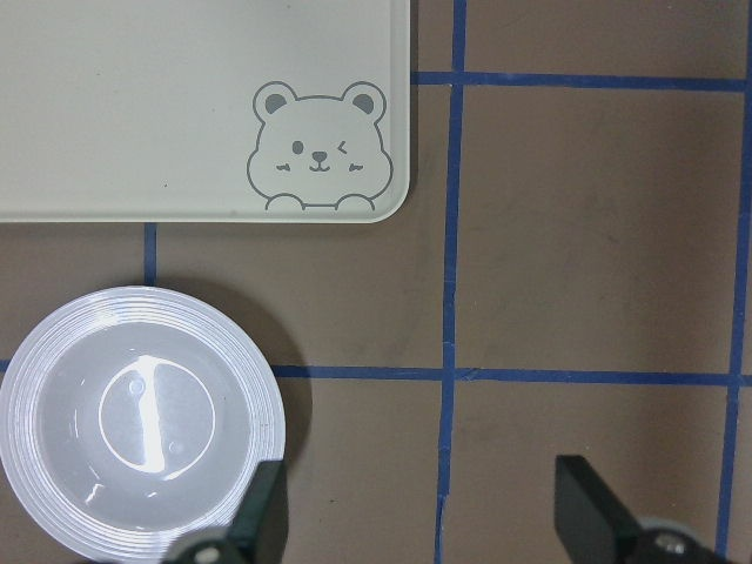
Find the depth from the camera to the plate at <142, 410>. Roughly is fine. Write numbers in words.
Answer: four hundred forty-six millimetres
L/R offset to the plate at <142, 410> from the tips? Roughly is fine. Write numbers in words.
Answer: left by two hundred five millimetres
